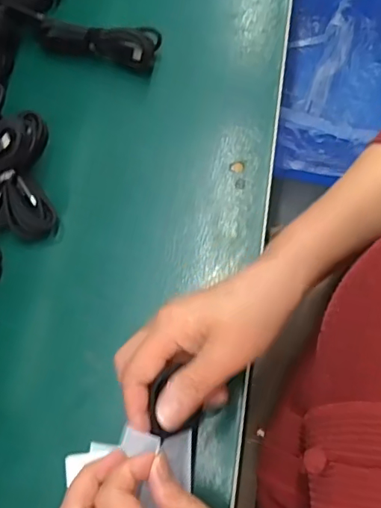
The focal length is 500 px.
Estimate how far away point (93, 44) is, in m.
0.445
